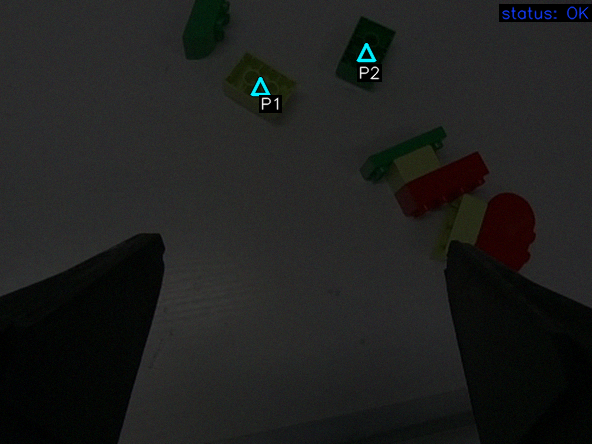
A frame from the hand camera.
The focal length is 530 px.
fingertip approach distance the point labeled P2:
0.26 m.
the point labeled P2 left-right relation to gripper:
Right.
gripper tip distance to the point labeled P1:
0.26 m.
